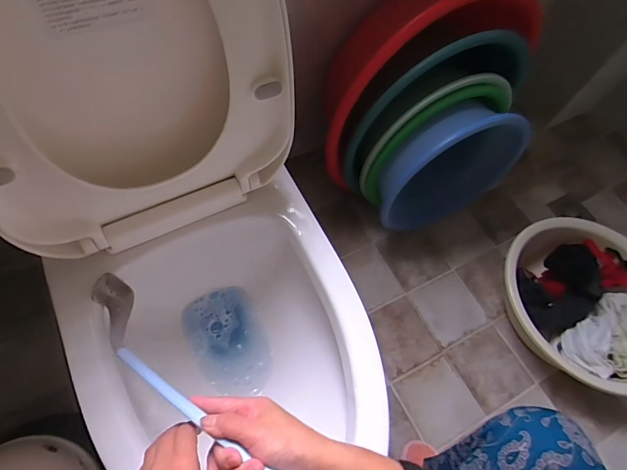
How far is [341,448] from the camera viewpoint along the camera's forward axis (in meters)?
0.363

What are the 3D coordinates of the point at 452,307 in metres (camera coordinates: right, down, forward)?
(0.332, 0.173, 0.970)

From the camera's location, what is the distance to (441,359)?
35.73 inches

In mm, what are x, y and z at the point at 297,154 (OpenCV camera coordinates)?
(-47, -228, 1084)

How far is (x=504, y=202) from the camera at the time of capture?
1103 mm

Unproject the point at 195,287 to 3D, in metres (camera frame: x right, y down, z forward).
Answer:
(-0.211, 0.093, 0.681)

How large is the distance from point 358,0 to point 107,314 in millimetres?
743

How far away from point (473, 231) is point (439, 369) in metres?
0.384

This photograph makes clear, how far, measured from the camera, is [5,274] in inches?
30.53

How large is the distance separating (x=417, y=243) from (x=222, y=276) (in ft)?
1.802

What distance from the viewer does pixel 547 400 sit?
35.55 inches

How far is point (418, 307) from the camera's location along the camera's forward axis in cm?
94.9

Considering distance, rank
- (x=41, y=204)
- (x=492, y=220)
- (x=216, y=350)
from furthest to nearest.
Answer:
(x=492, y=220) → (x=216, y=350) → (x=41, y=204)

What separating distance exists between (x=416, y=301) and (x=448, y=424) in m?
0.263

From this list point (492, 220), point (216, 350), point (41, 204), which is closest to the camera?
point (41, 204)

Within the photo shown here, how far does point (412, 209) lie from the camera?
3.277ft

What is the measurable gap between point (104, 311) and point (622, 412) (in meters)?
1.056

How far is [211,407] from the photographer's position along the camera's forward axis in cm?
40.3

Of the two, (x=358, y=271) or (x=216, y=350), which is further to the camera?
(x=358, y=271)

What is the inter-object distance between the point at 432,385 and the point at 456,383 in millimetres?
53

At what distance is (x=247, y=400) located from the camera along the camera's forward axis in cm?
40.2

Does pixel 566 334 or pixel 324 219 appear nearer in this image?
pixel 566 334

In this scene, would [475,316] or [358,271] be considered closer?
[475,316]
